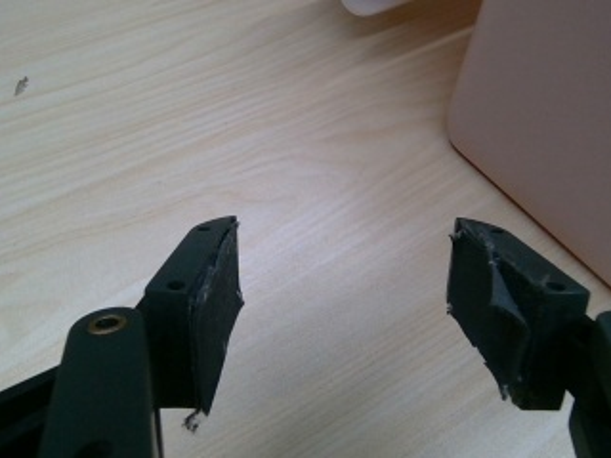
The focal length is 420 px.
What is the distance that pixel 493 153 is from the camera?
0.590ft

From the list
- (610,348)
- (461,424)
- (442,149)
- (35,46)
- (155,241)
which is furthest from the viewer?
(35,46)

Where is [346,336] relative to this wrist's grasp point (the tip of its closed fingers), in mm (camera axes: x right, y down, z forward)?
(4, 38, 42)

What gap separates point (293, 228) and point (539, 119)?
10.4cm

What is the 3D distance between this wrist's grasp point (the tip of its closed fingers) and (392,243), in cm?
6.8

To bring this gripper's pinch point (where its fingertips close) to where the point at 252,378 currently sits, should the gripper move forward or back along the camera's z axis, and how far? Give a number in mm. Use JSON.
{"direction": "forward", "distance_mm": 34}

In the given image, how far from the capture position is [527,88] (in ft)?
0.495

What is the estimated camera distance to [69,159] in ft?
0.663

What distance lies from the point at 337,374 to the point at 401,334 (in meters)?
0.029

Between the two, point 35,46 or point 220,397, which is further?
point 35,46

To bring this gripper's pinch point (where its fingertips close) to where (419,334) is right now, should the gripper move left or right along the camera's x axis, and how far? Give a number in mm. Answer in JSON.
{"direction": "right", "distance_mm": 31}

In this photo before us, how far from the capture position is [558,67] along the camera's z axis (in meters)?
0.137

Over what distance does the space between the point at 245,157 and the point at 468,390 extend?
0.138m

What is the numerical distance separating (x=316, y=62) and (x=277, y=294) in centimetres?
14.7

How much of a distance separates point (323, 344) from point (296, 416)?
2.6cm

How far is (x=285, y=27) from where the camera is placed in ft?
0.853

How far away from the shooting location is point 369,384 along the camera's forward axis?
0.473ft

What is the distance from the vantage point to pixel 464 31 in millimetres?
257

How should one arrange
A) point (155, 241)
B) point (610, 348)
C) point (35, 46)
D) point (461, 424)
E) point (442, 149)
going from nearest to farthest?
point (610, 348) → point (461, 424) → point (155, 241) → point (442, 149) → point (35, 46)

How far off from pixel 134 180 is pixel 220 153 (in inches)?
1.65

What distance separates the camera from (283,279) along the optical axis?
16.6 cm

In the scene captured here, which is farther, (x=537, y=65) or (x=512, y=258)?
(x=537, y=65)

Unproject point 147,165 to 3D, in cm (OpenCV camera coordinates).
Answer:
(-7.6, -3.1, 20.0)

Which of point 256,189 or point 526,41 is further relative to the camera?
point 256,189

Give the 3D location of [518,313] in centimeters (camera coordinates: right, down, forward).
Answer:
(3.9, 1.5, 7.4)

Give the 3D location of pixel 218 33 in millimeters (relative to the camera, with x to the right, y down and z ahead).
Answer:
(-54, -121, 257)

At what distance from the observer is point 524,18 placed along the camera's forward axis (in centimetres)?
14.0
